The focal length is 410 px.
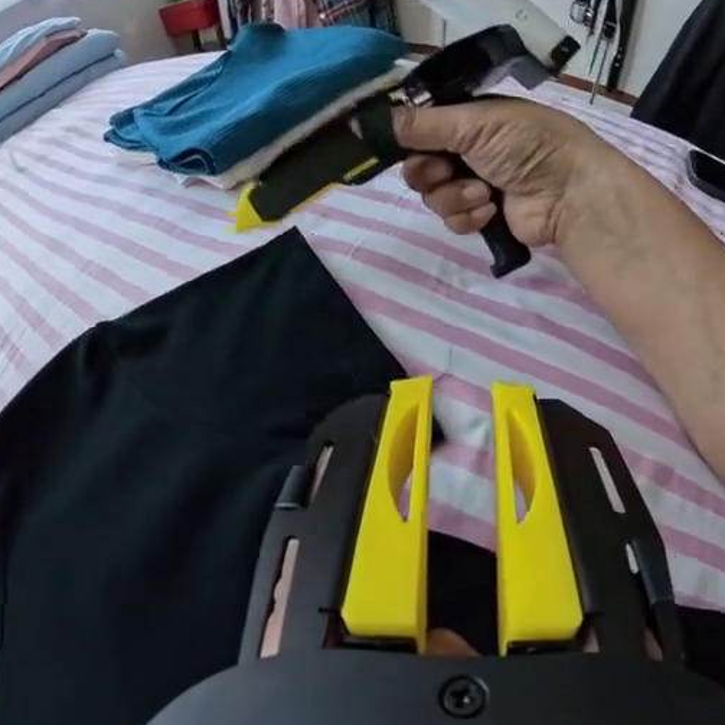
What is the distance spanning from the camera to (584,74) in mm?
1159

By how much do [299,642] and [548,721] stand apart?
4.2 centimetres

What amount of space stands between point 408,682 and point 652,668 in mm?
37

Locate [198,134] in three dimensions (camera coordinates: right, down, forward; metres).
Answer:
(-0.224, -0.291, 0.471)

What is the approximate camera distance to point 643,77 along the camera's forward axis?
1048 mm

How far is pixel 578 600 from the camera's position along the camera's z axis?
58 mm

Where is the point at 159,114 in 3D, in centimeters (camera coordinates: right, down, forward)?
(-35.6, -40.6, 57.7)

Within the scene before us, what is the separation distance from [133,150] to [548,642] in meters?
0.76

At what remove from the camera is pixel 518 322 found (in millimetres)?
259

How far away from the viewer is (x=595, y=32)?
3.365 feet

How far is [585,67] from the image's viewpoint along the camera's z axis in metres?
1.14

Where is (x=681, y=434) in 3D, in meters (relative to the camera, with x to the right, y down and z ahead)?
(0.203, 0.045, 0.205)

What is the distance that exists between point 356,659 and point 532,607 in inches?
1.27

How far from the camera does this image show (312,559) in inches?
2.89

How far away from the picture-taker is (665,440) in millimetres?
204

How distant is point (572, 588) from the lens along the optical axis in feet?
0.20
